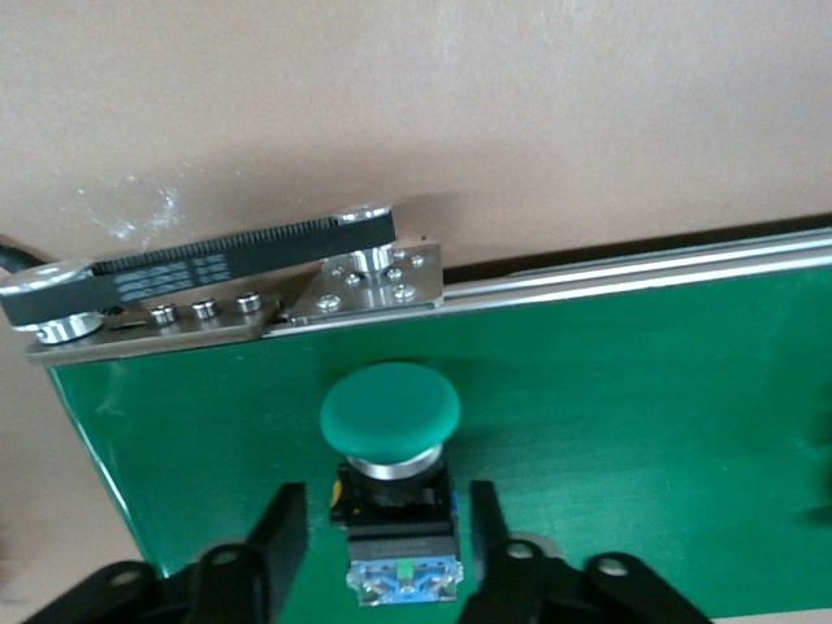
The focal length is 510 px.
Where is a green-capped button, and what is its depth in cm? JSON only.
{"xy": [388, 412], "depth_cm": 14.7}
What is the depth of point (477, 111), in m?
0.194
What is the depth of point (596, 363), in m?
0.159
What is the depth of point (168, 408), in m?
0.167
